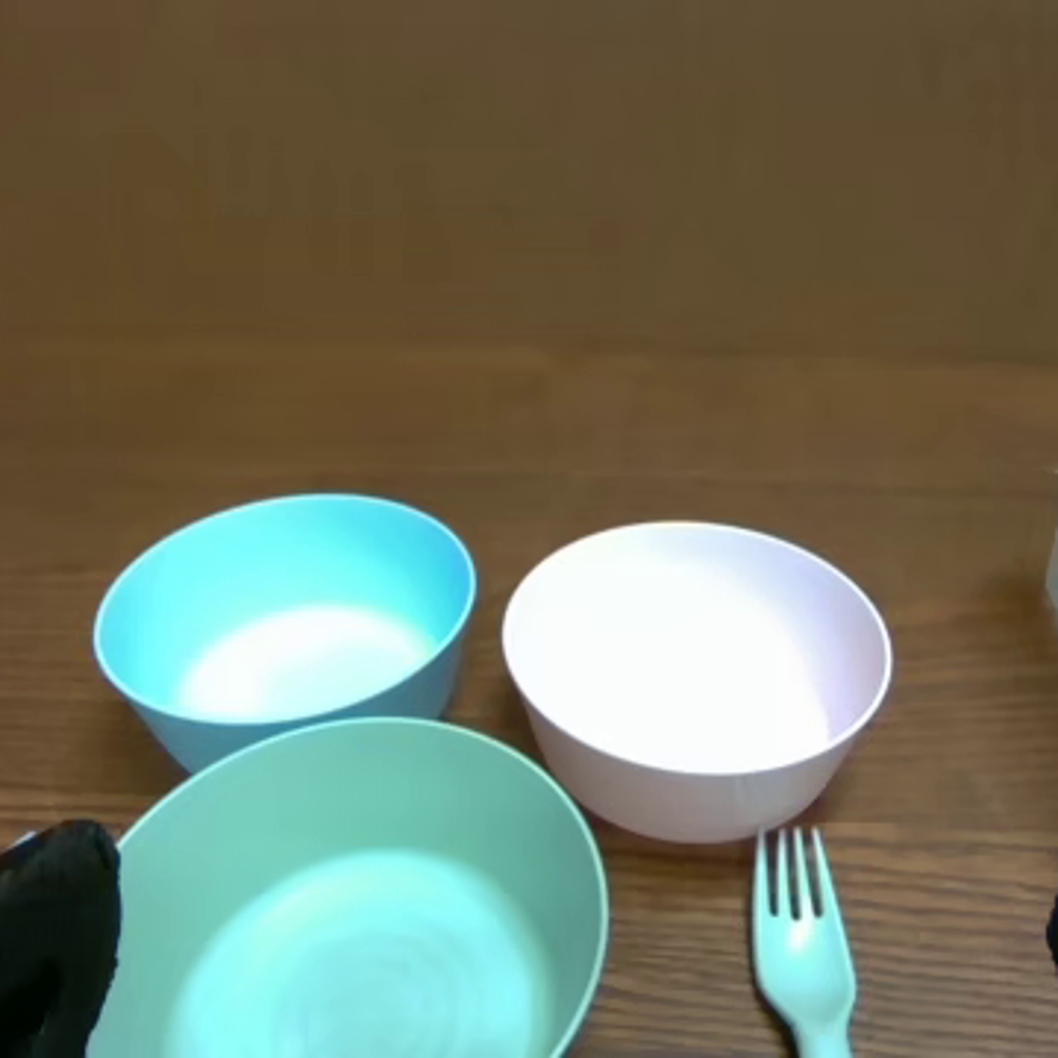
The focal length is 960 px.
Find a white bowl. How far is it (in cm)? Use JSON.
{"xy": [697, 645], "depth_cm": 34.4}
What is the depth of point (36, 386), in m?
0.550
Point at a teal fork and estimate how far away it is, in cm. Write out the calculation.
Position in the image: (803, 953)
Endpoints: (757, 948), (847, 940)
Size in pixels = √((847 − 757)² + (948 − 940)²) = 90 px
True size ≈ 2.4 cm
Depth = focal length × true size ÷ size in pixels = 960 × 2.4 ÷ 90 = 25.6 cm
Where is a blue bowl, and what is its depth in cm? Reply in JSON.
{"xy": [280, 621], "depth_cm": 36.0}
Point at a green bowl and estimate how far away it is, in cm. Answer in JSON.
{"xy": [365, 897], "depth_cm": 26.3}
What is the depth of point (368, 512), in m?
0.354
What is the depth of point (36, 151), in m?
0.552
